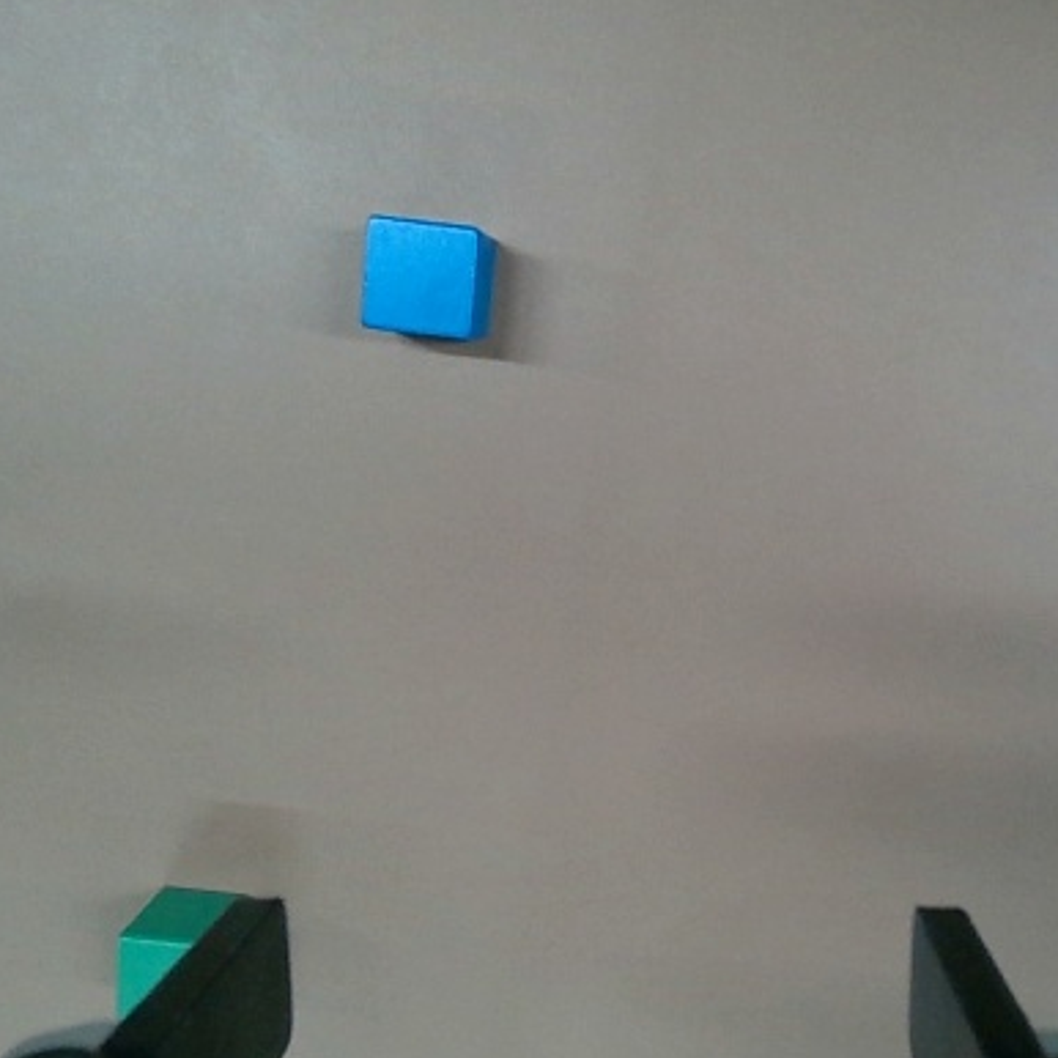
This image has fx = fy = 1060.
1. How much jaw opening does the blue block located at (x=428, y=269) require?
54 mm
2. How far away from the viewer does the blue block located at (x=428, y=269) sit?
463 mm
